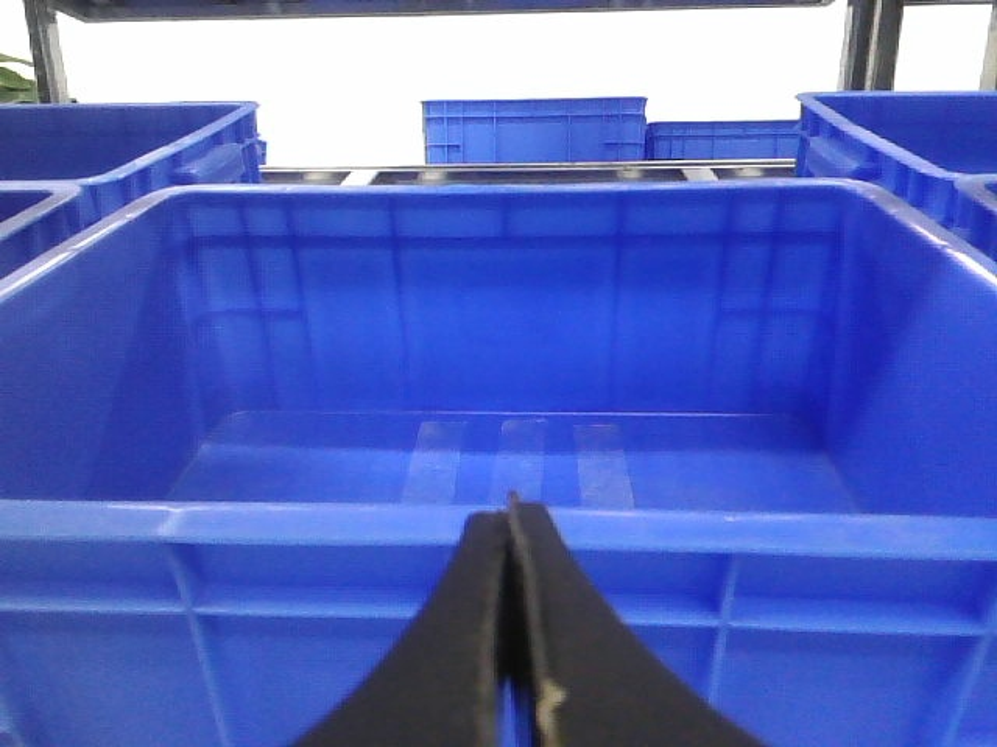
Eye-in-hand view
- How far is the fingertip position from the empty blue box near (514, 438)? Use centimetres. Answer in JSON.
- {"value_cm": 38.8}
